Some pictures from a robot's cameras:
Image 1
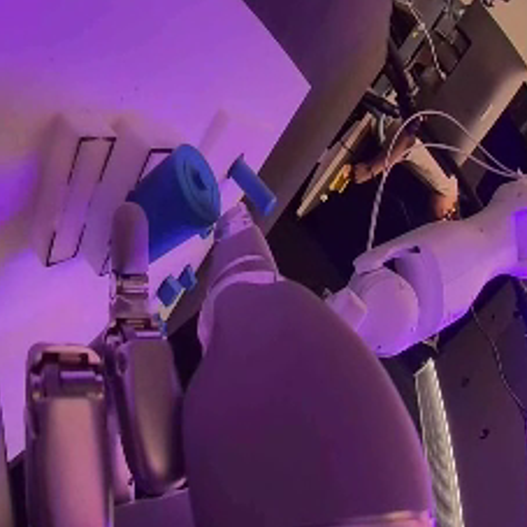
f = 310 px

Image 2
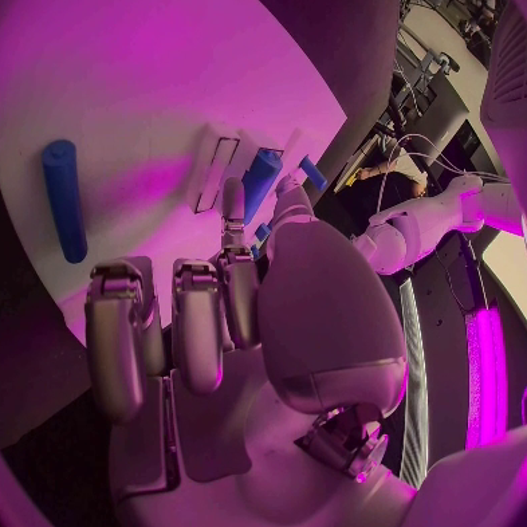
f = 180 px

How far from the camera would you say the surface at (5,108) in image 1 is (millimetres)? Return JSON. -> {"answer_mm": 68}
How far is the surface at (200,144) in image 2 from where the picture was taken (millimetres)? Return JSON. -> {"answer_mm": 97}
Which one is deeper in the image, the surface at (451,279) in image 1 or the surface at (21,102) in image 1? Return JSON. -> {"answer": "surface at (451,279) in image 1"}
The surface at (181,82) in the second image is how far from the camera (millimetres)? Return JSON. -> {"answer_mm": 60}
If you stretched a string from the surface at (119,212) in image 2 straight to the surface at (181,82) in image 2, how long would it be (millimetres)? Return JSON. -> {"answer_mm": 68}
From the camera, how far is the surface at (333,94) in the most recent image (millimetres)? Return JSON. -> {"answer_mm": 164}
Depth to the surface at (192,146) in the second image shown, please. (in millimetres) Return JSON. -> {"answer_mm": 94}
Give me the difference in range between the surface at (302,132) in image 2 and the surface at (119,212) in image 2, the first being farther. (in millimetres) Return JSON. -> {"answer_mm": 90}
